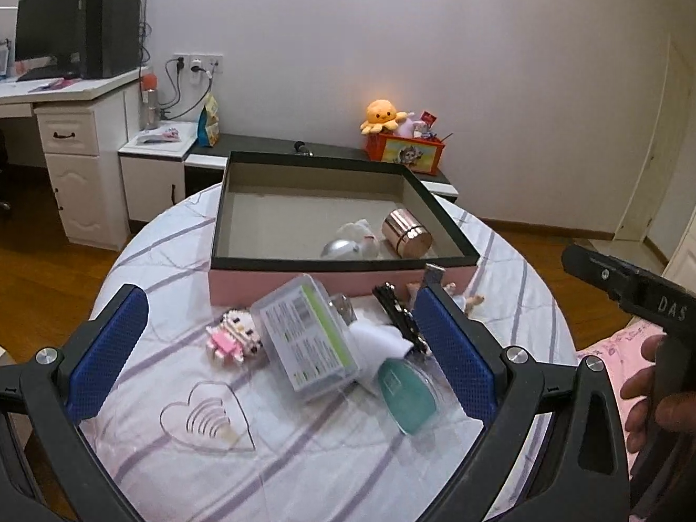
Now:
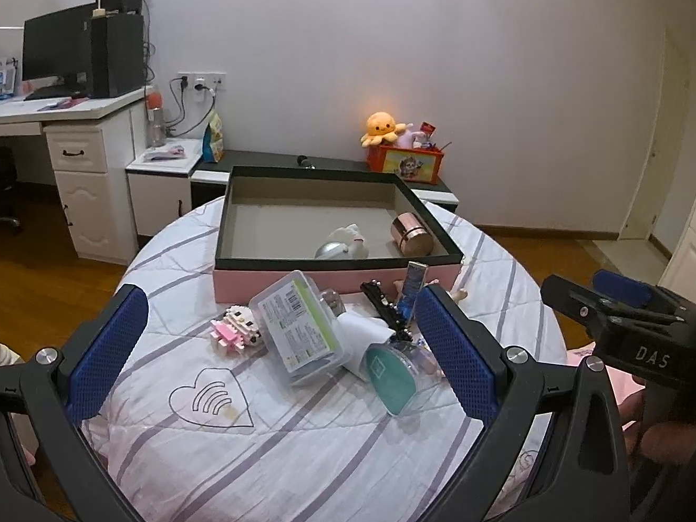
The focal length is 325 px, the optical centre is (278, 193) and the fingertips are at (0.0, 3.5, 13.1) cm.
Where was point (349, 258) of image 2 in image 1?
[360, 258]
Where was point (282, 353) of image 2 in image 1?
[287, 368]
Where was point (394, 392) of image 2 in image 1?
[409, 409]
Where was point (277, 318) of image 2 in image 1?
[282, 328]
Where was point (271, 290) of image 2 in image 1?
[276, 296]
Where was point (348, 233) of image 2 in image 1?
[357, 230]
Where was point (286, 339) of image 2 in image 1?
[292, 353]
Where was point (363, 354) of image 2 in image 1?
[377, 369]
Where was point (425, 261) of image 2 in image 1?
[440, 263]
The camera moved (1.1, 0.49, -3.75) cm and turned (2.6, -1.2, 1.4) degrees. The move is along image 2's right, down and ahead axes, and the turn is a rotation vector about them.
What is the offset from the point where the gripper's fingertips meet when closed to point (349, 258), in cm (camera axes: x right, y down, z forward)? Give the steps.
Match in image 1: (360, 258)
Lens distortion: small
Without the rotation = (360, 258) rotated by (-2.6, 1.2, -1.4) degrees = (370, 272)
Disparity in x = 370 - 349 = 21 px
Pixels from centre = 370 - 278 = 92 px
Depth = (focal length * move right - pixels from centre * move ahead) / disparity = (325 * 1.1 - 92 * (-3.75)) / 21 = (357.5 - (-345)) / 21 = 702.5 / 21 = 33.5 cm
Right of the camera ≈ 7.6 cm
Down from the camera ≈ 6.9 cm
Offset = (right, down, depth) - fingertips = (7.6, 6.9, 33.5) - (0.0, 3.5, 13.1) = (7.6, 3.4, 20.4) cm
Between the fingers? no
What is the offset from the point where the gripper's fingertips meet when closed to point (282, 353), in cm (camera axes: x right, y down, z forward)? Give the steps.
Match in image 1: (287, 368)
Lens distortion: too large to triangulate
Estimated depth ≈ 23.7 cm
Right of the camera ≈ 0.3 cm
Down from the camera ≈ 12.8 cm
Offset = (right, down, depth) - fingertips = (0.3, 12.8, 23.7) - (0.0, 3.5, 13.1) = (0.3, 9.3, 10.6) cm
Between the fingers? no
